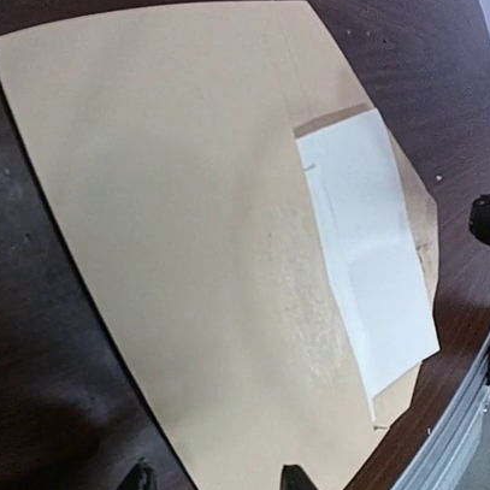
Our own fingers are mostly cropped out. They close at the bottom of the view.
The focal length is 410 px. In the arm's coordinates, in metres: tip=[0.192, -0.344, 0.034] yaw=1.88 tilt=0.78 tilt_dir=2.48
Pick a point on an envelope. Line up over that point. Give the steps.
Envelope: at (161, 116)
Spot straight below the gripper: (159, 445)
Offset right in the image ≈ -0.002 m
Offset up in the image ≈ 0.097 m
Image right, in the arm's axes = (cos(yaw), sin(yaw)) = (cos(1.88), sin(1.88)) = (-0.304, 0.953)
Image up, in the arm's axes = (-sin(yaw), cos(yaw)) = (-0.953, -0.304)
Move = offset right × image right + offset up × image up = -0.002 × (-0.304, 0.953) + 0.097 × (-0.953, -0.304) = (-0.092, -0.031) m
Goal = tip + move = (0.192, -0.344) + (-0.092, -0.031) = (0.100, -0.375) m
Length of the move = √((-0.092)² + (-0.031)²) = 0.097 m
Lined up to begin with (within 0.02 m)? 0.097 ≥ 0.02, so no
